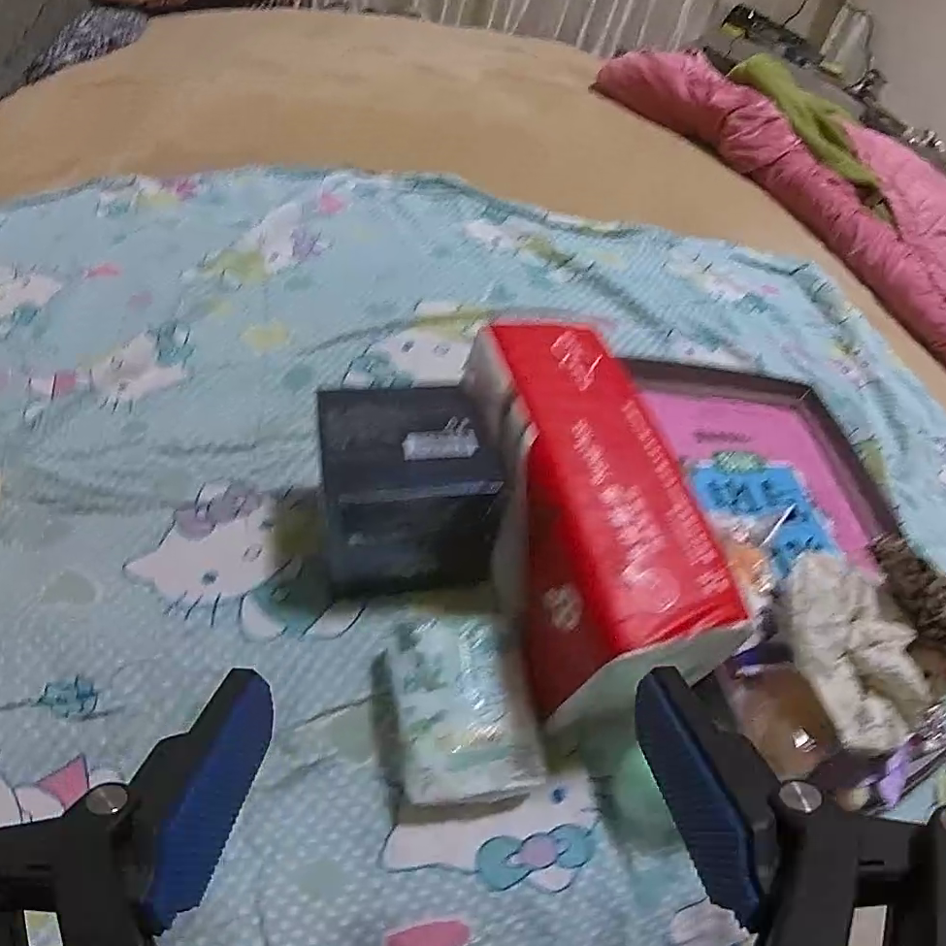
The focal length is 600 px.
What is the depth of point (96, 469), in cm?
28.3
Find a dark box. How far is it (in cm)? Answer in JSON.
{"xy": [412, 477], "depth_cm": 24.7}
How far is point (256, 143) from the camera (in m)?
0.54
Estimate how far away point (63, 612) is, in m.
0.23
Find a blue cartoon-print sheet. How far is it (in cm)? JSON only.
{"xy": [14, 465], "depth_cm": 26.9}
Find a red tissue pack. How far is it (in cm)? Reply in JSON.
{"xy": [611, 570], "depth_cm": 21.0}
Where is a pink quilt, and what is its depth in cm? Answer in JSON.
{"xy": [940, 272], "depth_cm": 66.8}
